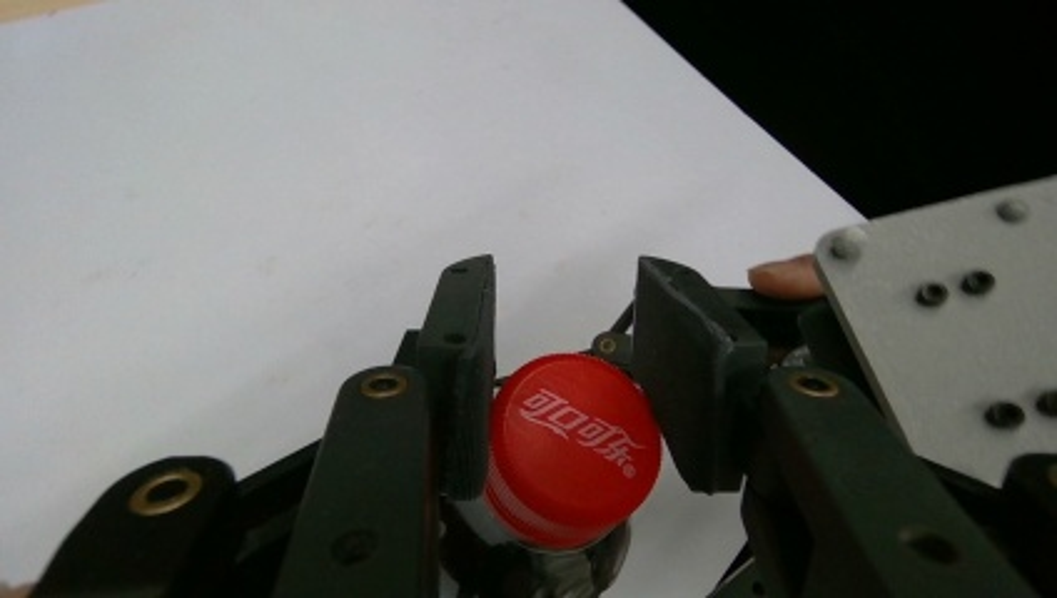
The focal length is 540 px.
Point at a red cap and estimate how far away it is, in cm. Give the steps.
Location: (574, 464)
Edges: (492, 450), (659, 450)
Apparent span = 659 - 492 = 167 px
Physical span ≈ 2.9 cm
Depth = focal length · physical span / apparent span = 540 · 2.9 / 167 = 9.4 cm
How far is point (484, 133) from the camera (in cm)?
36.1
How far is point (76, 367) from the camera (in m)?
0.237
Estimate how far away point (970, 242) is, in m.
0.105
